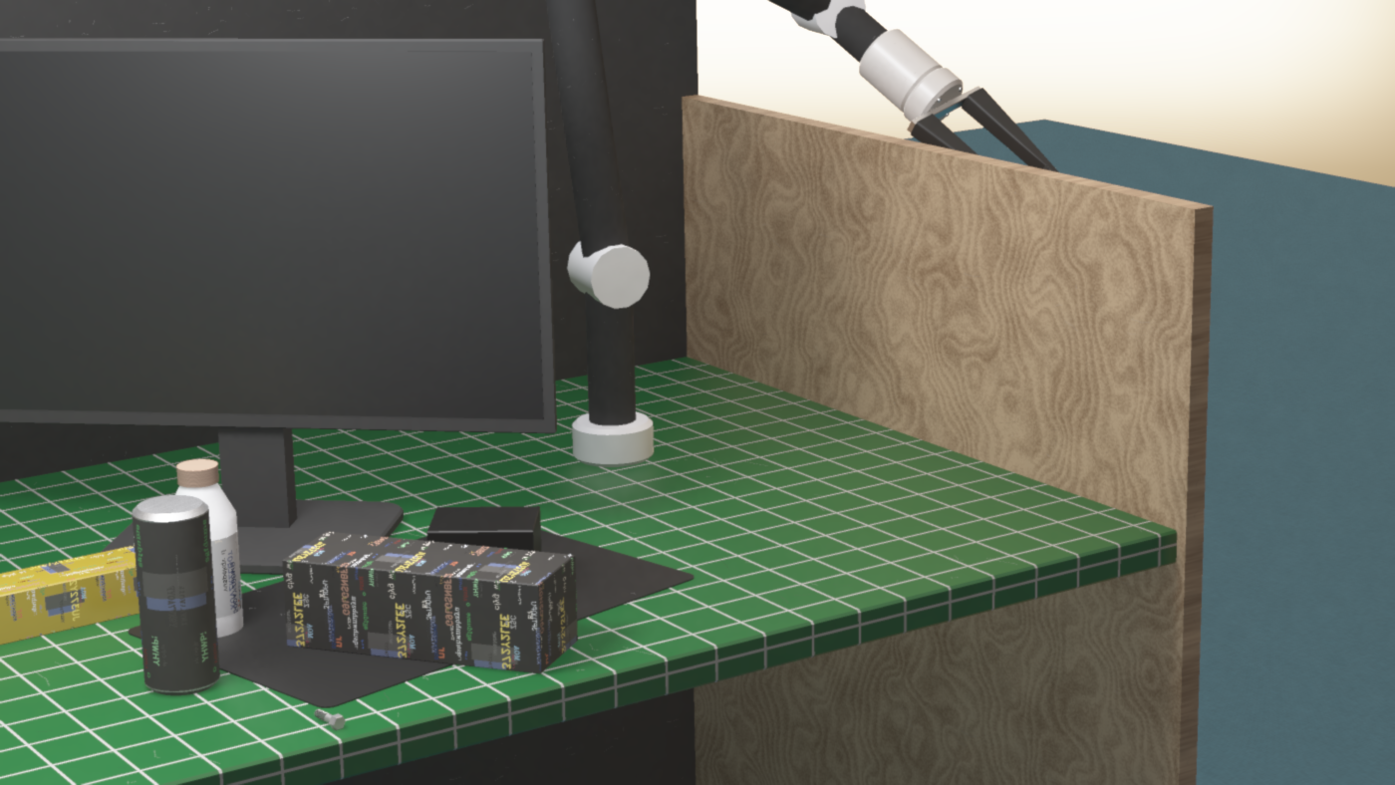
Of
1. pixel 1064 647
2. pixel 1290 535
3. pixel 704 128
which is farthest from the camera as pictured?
pixel 1290 535

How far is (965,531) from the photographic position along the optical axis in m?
2.294

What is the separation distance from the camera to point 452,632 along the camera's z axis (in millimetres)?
2005

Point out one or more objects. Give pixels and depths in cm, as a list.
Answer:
- bolt [331,719]: 189.8 cm
- monitor [276,250]: 222.7 cm

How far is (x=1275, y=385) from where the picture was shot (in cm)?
534.6

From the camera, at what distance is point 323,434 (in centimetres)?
261.1

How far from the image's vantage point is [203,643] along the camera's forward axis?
6.437 feet

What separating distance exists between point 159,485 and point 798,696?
70.2cm

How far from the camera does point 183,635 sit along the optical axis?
1952 mm

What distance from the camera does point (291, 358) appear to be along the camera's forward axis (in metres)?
2.249

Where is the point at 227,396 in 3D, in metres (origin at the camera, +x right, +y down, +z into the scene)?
(-0.381, 0.004, 2.266)

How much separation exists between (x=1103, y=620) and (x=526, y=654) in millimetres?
611

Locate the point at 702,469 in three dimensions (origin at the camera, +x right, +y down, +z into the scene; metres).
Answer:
(0.005, 0.068, 2.478)

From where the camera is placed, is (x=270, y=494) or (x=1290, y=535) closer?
(x=270, y=494)

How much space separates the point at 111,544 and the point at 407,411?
265mm

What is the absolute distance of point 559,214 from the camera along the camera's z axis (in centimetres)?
274.8

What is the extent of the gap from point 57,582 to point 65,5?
0.585 m

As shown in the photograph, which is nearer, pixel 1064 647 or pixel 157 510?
pixel 157 510
